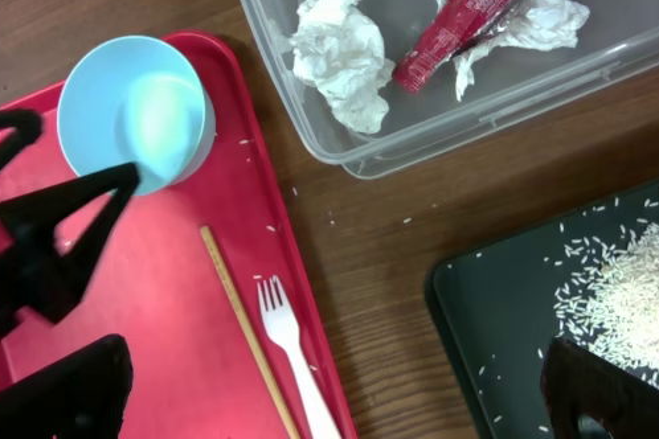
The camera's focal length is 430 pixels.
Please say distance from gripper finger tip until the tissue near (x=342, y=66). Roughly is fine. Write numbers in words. Twenty-four centimetres.
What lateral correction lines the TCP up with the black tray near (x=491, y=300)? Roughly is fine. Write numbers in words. Right: eleven centimetres.
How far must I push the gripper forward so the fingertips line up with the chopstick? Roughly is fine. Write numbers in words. Twenty-two centimetres.
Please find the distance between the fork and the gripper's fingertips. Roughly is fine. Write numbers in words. Twenty-five centimetres.
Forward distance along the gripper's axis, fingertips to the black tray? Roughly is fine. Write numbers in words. Eighteen centimetres.
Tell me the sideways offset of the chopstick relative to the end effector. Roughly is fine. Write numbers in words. Left: ten centimetres.
